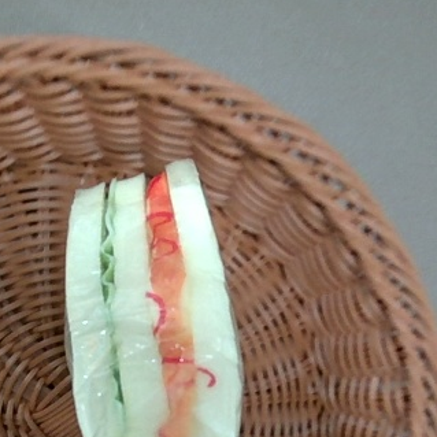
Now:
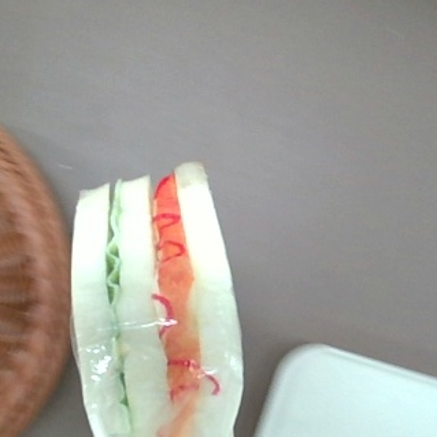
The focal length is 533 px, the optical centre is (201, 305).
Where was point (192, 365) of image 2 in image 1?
moved
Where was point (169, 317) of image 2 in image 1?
moved
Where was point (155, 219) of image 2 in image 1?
moved
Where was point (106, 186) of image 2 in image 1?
moved
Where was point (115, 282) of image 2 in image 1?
moved
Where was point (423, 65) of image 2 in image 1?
out of view
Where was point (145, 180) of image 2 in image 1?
moved
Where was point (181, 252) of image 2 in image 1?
moved
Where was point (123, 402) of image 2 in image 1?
moved
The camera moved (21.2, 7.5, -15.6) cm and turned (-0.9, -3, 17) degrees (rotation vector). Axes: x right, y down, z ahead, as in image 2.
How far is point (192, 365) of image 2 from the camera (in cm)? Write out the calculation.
Match in image 1: it moved, so can't triangulate
Estimated depth ≈ 13.9 cm
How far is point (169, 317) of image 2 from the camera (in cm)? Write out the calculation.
Match in image 1: it moved, so can't triangulate
Estimated depth ≈ 14.6 cm
